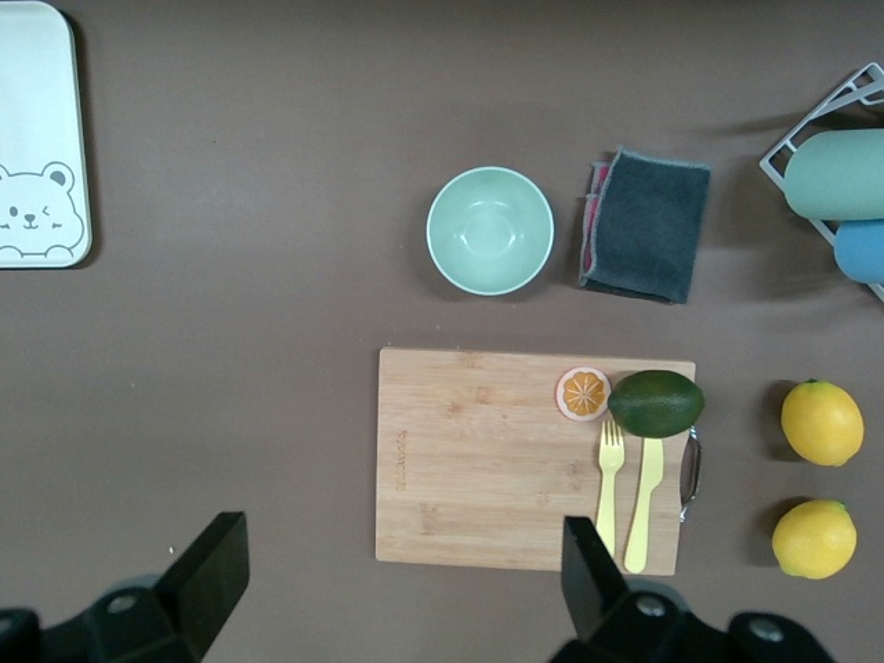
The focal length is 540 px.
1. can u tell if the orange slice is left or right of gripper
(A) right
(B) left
(A)
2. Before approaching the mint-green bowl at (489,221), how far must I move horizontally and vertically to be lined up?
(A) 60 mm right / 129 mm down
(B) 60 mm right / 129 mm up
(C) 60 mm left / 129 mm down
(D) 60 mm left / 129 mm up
(B)
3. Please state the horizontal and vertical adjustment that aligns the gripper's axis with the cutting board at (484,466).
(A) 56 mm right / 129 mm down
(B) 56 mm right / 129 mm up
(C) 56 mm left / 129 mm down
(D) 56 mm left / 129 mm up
(A)
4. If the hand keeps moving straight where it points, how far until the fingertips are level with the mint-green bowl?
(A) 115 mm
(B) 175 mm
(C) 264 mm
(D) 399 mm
(D)
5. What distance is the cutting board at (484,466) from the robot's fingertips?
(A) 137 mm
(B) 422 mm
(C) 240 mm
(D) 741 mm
(B)
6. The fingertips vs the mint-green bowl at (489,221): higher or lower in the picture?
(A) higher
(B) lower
(B)
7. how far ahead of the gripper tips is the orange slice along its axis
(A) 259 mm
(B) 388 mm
(B)
